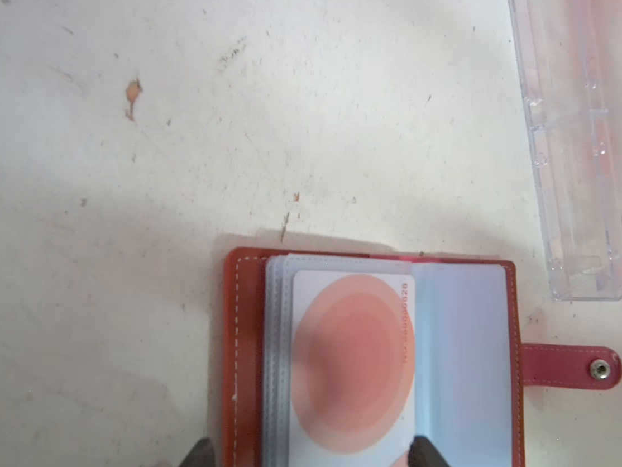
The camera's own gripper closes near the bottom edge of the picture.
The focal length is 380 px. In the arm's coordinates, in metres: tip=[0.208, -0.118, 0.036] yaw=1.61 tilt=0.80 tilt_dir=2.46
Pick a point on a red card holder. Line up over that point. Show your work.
Red card holder: pixel (564, 366)
Where the gripper would land: (278, 443)
Gap right in the picture ≈ 0.162 m
Gap up in the picture ≈ 0.005 m
Picture right, in the arm's axes = (cos(yaw), sin(yaw)) = (cos(1.61), sin(1.61)) = (-0.039, 0.999)
Picture up, in the arm's axes = (-sin(yaw), cos(yaw)) = (-0.999, -0.039)
Move = gap right * picture right + gap up * picture up = 0.162 * (-0.039, 0.999) + 0.005 * (-0.999, -0.039) = (-0.011, 0.162) m
New position = tip + move = (0.208, -0.118) + (-0.011, 0.162) = (0.197, 0.044) m
Length of the move = sqrt((-0.011)^2 + 0.162^2) = 0.162 m
Already lined up (within 0.02 m)? 0.162 >= 0.02, so no
